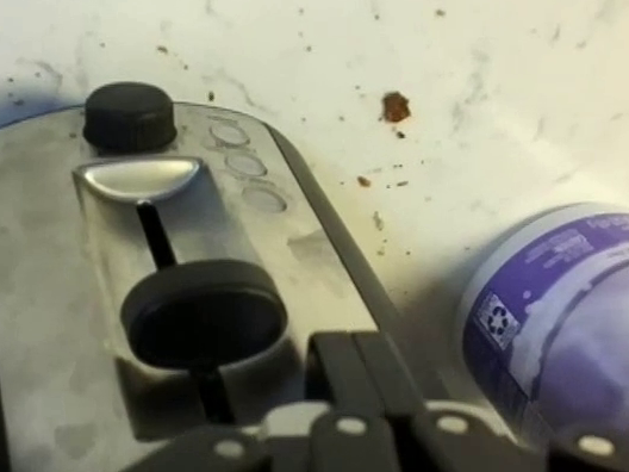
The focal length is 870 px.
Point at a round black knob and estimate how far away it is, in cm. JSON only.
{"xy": [128, 111], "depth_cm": 26.0}
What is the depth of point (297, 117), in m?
0.330
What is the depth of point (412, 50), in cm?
32.4
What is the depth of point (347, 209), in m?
0.361
